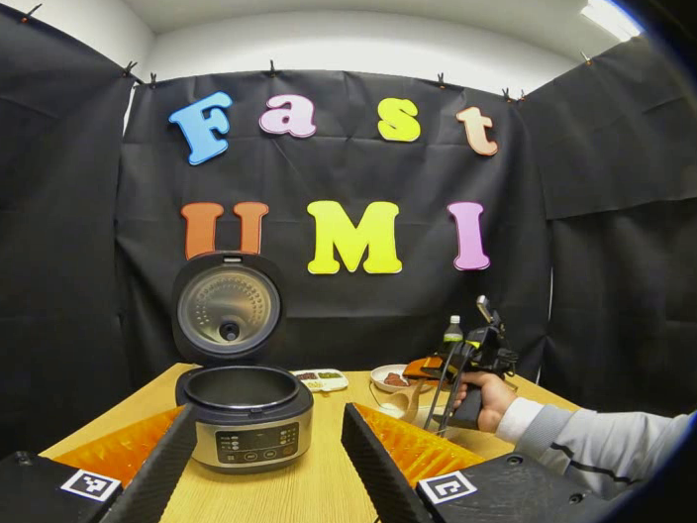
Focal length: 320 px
> In this picture, how far from the camera is the table at (x=284, y=506) in m? Format: JSON
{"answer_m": 0.299}
> How much distance separates the camera from the surface at (x=479, y=404) in m? Format: JSON
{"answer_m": 0.389}
> Would you say the cooker at (x=245, y=417) lies more than 0.2 m from where the camera is? Format: JSON
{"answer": true}
> When you look at this photo, can you tell me which of the two, the surface at (x=458, y=134) or the surface at (x=293, y=388), is positioned farther away from the camera that took it? Format: JSON
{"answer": "surface at (x=458, y=134)"}
> Please report how much more distance separates the camera from the surface at (x=422, y=176) than from the surface at (x=33, y=242). Give it in m. Format: JSON
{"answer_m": 0.632}
> So how far away from us is the surface at (x=421, y=311) in this picture in m? Format: JSON
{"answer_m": 1.129}
